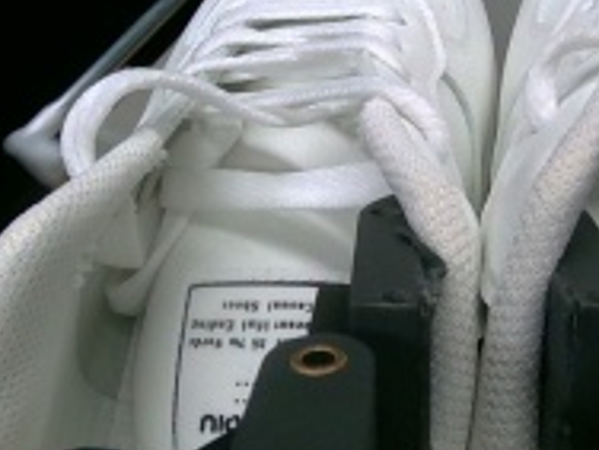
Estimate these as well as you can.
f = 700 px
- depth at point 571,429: 8.2 centimeters.
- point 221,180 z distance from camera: 16.7 centimeters.
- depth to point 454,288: 9.7 centimeters.
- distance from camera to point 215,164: 16.9 centimeters.
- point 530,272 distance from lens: 9.0 centimeters.
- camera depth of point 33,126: 35.0 centimeters.
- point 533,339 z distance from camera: 9.1 centimeters.
